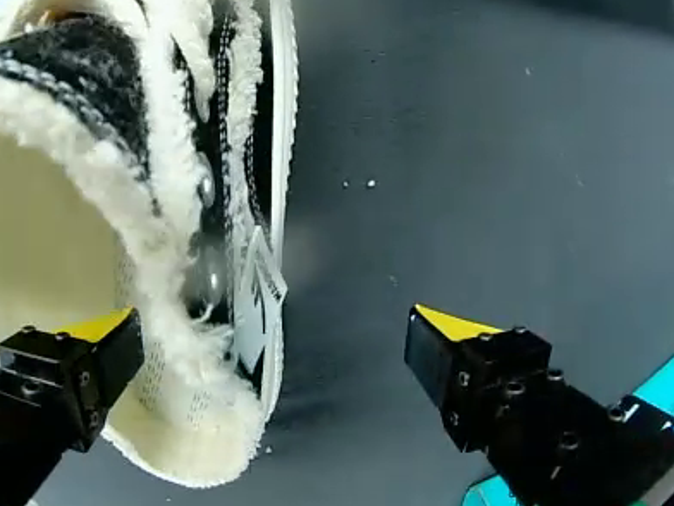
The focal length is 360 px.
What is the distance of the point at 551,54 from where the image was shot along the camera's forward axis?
151mm

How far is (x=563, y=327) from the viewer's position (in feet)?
0.641

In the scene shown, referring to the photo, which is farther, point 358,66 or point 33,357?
point 358,66

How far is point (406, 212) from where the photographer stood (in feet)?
0.522

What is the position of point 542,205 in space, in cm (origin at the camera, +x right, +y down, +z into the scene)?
(11.1, -2.0, 17.1)

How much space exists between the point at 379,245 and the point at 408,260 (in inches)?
0.65

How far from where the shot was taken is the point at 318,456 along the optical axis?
0.624ft

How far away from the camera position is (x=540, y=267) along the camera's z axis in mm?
180

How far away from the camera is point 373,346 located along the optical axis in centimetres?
17.4

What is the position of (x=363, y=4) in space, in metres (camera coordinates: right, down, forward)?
(0.016, -0.107, 0.132)

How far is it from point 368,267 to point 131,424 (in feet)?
0.412

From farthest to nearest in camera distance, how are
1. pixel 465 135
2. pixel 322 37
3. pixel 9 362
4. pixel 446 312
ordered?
pixel 446 312 → pixel 465 135 → pixel 322 37 → pixel 9 362

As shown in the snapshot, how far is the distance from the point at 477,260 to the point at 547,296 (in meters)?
0.061

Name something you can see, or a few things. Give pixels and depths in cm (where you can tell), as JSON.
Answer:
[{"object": "bare black tabletop", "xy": [514, 124], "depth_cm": 15.7}, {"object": "black-and-cream canvas sneaker", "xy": [105, 155]}]

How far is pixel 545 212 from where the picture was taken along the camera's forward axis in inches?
6.77

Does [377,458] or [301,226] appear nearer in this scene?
[301,226]

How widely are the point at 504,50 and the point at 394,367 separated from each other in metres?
0.167

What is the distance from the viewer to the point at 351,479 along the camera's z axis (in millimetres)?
200
